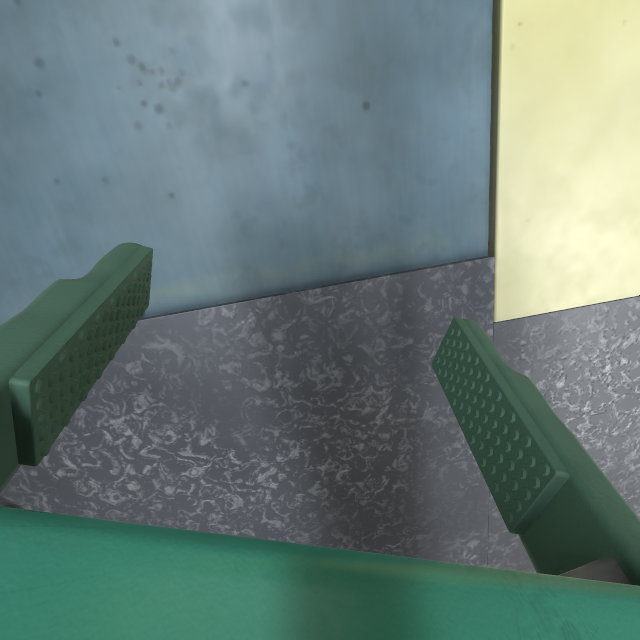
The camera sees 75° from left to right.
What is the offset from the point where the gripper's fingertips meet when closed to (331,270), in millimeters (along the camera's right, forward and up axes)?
(16, 241, 43)

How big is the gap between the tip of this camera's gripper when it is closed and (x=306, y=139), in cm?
24.2

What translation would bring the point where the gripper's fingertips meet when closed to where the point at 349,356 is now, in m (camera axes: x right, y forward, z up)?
(0.035, 0.269, -0.040)

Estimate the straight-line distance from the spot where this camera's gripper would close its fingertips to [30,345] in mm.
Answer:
84

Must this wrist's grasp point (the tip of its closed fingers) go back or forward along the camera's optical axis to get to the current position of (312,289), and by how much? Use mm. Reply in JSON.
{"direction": "forward", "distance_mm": 236}

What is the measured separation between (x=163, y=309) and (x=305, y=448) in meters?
0.211

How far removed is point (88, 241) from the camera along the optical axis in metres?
0.354

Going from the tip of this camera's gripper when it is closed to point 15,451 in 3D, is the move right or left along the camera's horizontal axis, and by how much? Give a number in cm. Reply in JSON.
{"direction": "left", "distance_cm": 5.3}

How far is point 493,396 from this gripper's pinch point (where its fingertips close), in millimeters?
66

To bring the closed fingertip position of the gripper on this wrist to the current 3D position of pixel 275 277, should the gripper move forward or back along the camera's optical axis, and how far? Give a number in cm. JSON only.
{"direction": "forward", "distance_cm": 23.8}

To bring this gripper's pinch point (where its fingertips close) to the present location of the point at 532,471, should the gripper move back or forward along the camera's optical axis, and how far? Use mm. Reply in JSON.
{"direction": "back", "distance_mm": 50}

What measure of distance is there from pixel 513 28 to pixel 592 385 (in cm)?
36.5

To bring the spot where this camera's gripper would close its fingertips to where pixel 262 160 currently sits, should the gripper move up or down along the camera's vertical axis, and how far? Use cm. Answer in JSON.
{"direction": "up", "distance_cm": 12.9}

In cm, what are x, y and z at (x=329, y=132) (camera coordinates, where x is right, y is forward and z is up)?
(0.8, 33.9, 15.3)

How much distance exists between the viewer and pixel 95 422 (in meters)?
0.415

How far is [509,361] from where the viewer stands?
0.437 metres

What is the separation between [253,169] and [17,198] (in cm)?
19.1

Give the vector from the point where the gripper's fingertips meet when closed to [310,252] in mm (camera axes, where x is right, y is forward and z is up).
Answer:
(-3, 232, 59)

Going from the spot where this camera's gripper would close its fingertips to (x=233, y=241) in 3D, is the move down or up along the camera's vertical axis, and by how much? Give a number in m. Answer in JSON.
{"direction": "up", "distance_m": 0.067}

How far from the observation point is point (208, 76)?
315 mm
